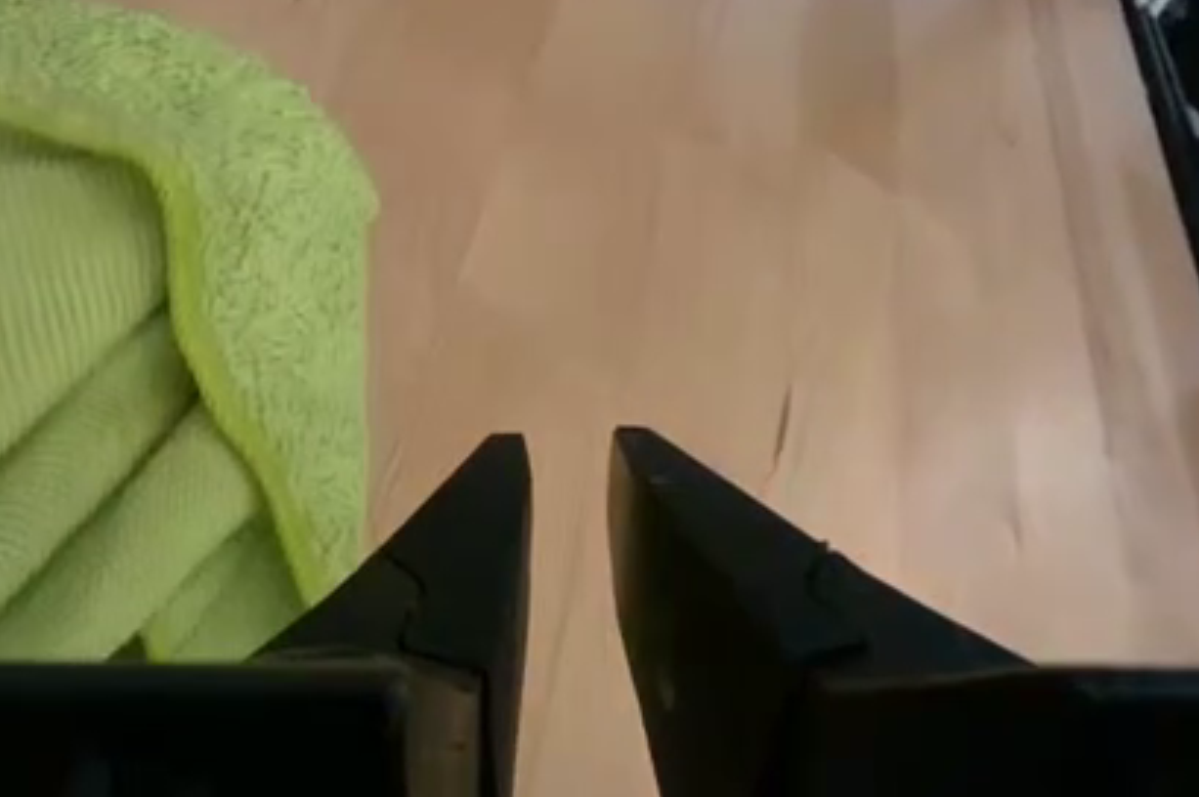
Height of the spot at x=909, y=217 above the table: 0 millimetres
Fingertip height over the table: 77 millimetres
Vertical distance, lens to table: 165 millimetres
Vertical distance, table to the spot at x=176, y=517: 22 millimetres
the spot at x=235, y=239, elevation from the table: 32 millimetres
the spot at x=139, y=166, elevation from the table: 36 millimetres
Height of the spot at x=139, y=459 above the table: 21 millimetres
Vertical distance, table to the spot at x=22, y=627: 25 millimetres
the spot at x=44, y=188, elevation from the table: 31 millimetres
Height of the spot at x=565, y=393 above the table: 0 millimetres
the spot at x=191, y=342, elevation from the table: 29 millimetres
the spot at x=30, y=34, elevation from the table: 22 millimetres
